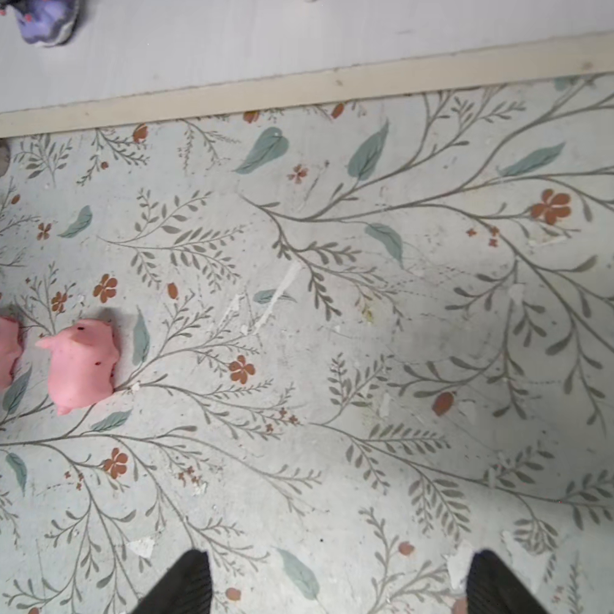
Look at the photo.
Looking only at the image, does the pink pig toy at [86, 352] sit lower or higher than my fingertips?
Higher
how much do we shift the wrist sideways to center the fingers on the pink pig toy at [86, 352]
Left by 12.9 centimeters
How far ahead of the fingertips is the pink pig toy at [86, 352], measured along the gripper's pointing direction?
12.8 centimeters
